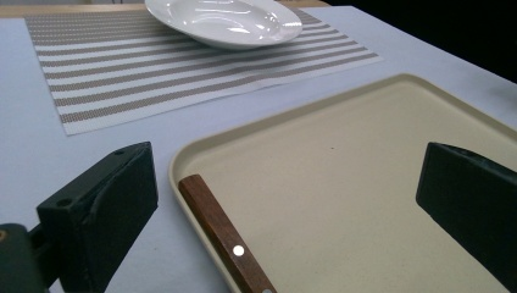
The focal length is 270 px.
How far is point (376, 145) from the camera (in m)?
0.262
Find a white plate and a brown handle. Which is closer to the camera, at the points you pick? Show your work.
White plate: pixel (235, 25), depth ~ 39.7 cm
Brown handle: pixel (239, 260), depth ~ 14.6 cm
Depths: 14.6 < 39.7
Closer: brown handle
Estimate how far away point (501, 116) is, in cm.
37.3
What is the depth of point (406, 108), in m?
0.328
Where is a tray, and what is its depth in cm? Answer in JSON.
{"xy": [309, 172], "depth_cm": 21.8}
